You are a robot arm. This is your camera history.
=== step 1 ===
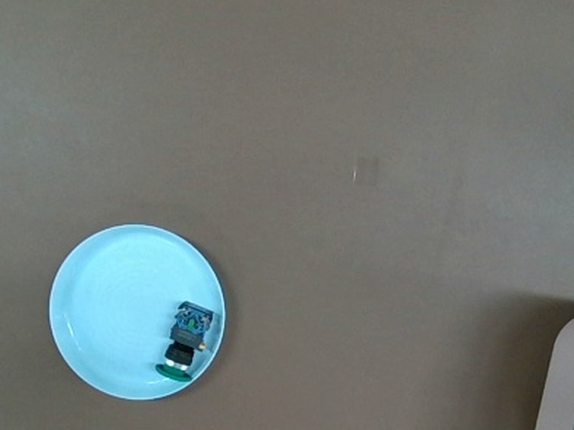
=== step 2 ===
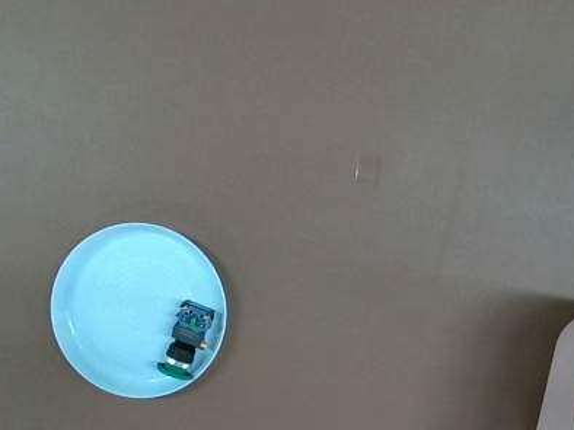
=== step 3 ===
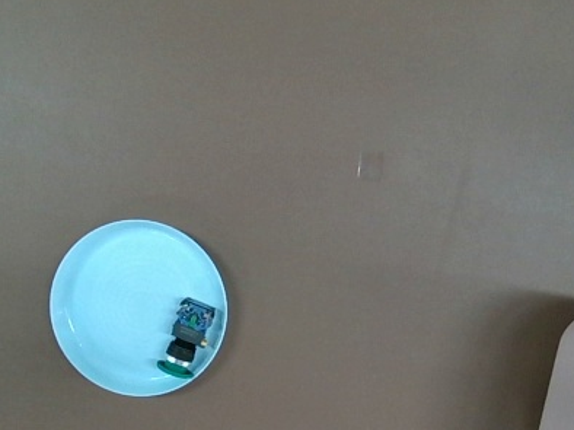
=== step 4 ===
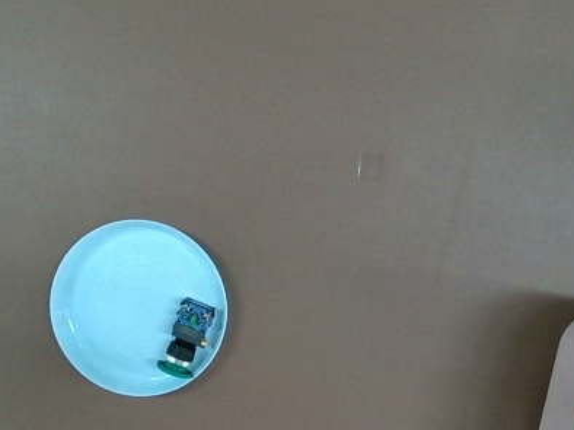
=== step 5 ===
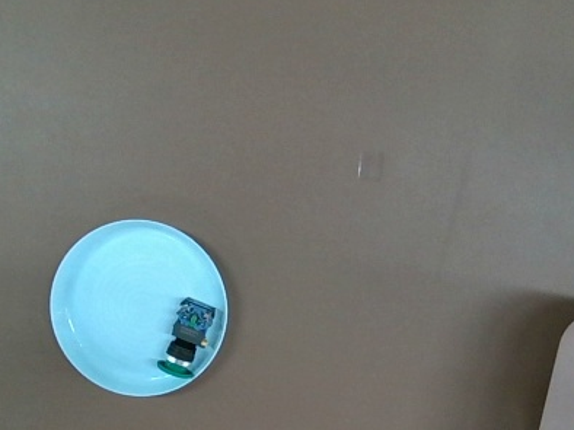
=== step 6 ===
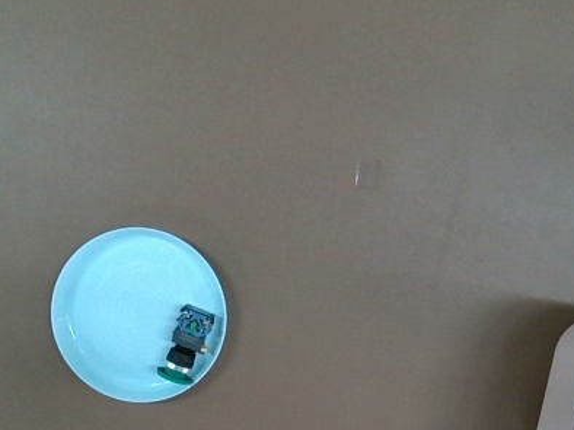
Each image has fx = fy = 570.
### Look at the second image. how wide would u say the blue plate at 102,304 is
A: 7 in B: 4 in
A

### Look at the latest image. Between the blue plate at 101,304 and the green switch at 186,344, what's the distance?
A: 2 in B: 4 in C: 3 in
B

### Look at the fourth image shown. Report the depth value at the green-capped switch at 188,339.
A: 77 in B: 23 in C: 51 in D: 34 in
B

